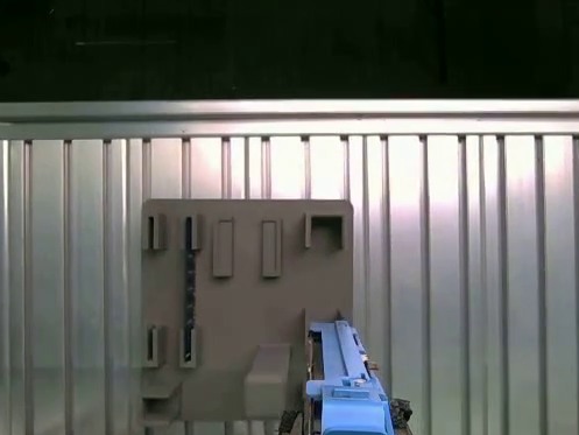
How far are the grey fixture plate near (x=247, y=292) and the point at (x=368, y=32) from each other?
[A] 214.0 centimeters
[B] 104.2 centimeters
B
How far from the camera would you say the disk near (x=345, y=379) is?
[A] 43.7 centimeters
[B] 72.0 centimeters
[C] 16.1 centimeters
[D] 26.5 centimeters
C
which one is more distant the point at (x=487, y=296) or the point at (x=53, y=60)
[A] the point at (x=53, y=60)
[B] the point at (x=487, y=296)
A
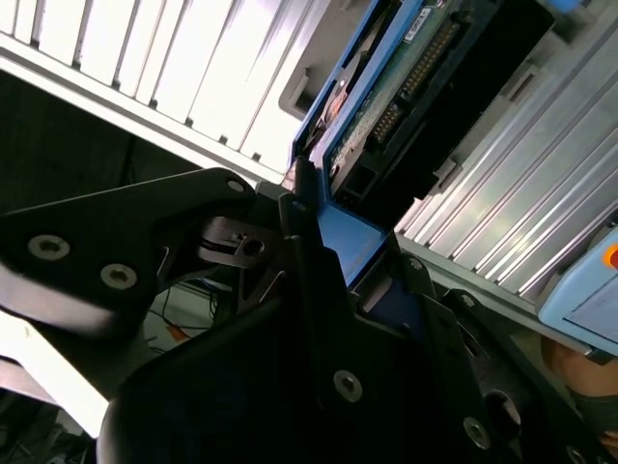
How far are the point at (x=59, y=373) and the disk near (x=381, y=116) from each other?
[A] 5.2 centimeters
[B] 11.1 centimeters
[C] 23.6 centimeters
B
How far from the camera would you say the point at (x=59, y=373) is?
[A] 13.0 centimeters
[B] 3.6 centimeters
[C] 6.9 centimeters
C
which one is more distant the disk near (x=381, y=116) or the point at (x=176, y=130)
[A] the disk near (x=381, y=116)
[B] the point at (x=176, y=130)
B
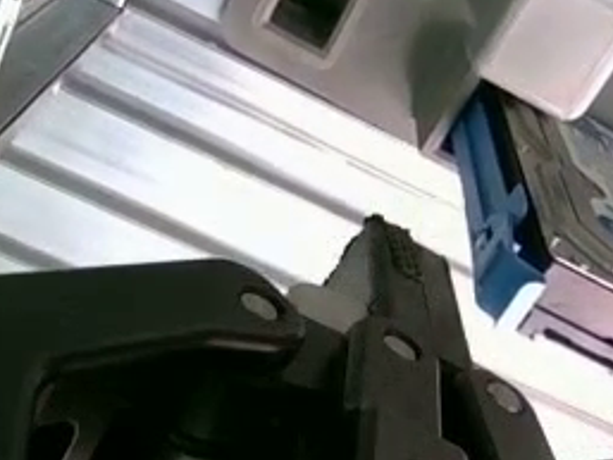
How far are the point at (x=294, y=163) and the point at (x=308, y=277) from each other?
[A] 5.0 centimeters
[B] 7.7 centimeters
A
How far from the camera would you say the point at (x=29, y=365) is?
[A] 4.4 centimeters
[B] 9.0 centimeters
B
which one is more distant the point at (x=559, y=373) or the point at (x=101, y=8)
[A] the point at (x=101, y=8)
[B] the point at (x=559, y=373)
B
